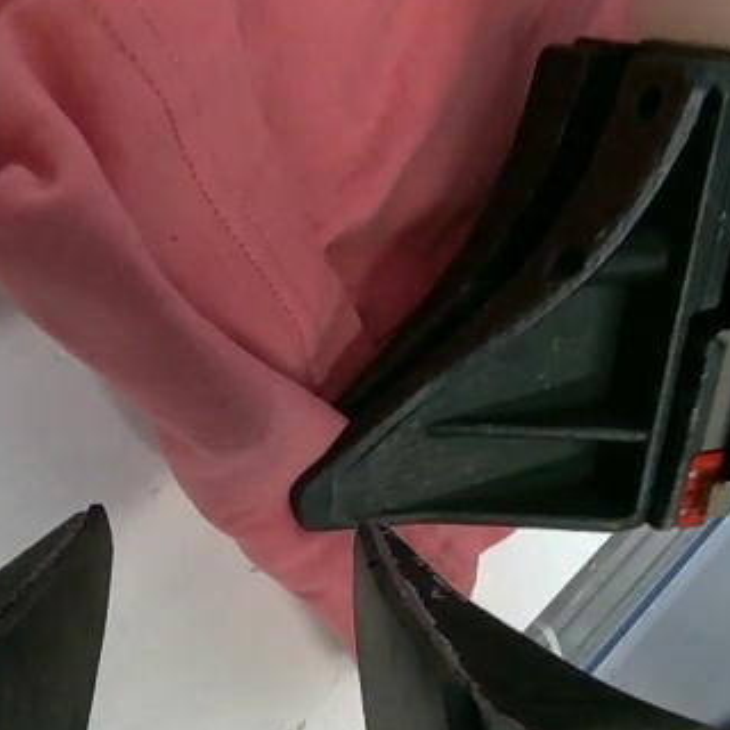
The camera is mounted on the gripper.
The separation between the fingertips and the cloth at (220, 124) measures 3.0 in.
